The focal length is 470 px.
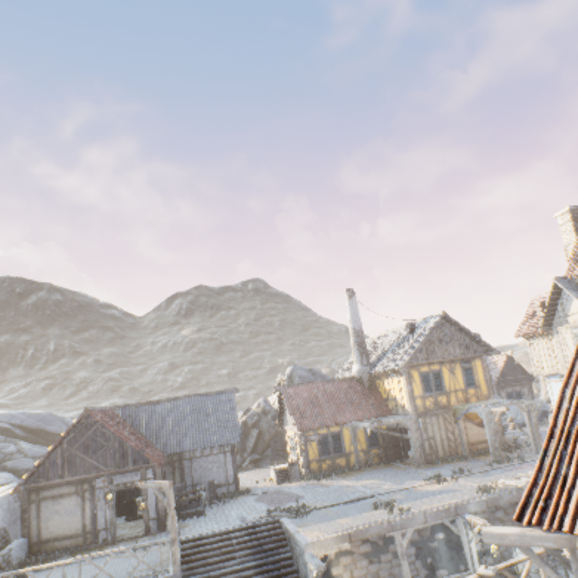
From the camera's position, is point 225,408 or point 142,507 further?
point 225,408

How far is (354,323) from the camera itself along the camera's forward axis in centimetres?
3428

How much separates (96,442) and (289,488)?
37.0ft

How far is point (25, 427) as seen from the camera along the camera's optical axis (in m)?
38.9

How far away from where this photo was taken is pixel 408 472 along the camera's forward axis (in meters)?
26.7

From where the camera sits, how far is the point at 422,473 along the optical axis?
2578 cm

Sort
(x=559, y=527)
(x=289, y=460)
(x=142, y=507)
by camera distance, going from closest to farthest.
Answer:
(x=559, y=527), (x=142, y=507), (x=289, y=460)

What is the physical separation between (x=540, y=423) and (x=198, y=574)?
96.7 feet

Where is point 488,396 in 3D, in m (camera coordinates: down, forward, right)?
(7.00, 29.93, 12.87)

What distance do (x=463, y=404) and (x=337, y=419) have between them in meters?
7.90

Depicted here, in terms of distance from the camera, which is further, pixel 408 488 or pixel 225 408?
pixel 225 408

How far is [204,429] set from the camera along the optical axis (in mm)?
28143

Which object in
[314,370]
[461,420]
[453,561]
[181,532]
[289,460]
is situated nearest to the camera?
[453,561]

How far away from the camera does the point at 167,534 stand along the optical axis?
21.3 m

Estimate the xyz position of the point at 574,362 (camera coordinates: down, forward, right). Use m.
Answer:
(1.43, 8.86, 5.47)

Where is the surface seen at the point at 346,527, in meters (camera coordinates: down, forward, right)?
(9.41, 18.48, 2.31)

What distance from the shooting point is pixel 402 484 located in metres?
24.0

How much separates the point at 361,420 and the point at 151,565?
675 inches

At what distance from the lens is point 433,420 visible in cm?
2875

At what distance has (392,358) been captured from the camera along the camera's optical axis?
101 feet

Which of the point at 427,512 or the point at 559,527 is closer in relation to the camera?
the point at 559,527

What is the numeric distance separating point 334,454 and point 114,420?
13.6 metres

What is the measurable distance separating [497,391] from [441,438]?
16413 millimetres
